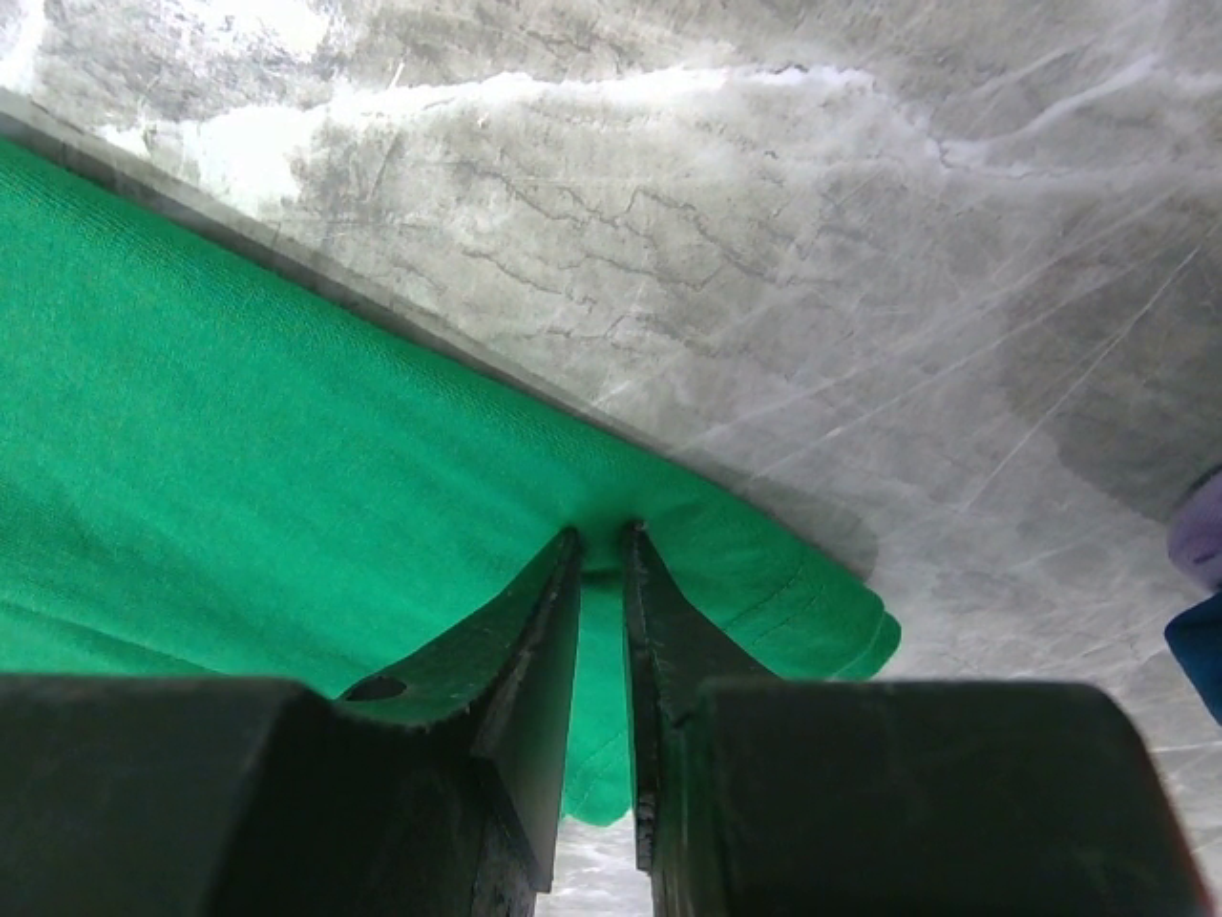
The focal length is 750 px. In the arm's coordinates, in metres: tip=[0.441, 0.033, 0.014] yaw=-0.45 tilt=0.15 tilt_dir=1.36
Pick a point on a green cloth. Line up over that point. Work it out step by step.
Green cloth: pixel (252, 482)
Spot straight below the gripper: (599, 548)
Error right in the picture ≈ -0.065 m
Error up in the picture ≈ 0.017 m
Picture right, in the arm's axes = (cos(yaw), sin(yaw)) = (cos(-0.45), sin(-0.45)) = (0.900, -0.435)
Picture up, in the arm's axes = (-sin(yaw), cos(yaw)) = (0.435, 0.900)
Move = error right · picture right + error up · picture up = -0.065 · (0.900, -0.435) + 0.017 · (0.435, 0.900) = (-0.051, 0.044) m
Target = tip + move = (0.441, 0.033) + (-0.051, 0.044) = (0.390, 0.077) m
Length of the move = √((-0.051)² + 0.044²) = 0.067 m
Lined up already (within 0.02 m)? 0.067 ≥ 0.02, so no
